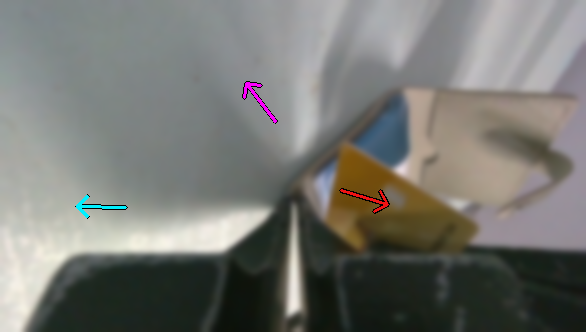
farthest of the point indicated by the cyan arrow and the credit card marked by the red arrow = The credit card marked by the red arrow
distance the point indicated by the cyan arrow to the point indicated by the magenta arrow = 62 mm
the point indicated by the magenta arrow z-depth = 100 mm
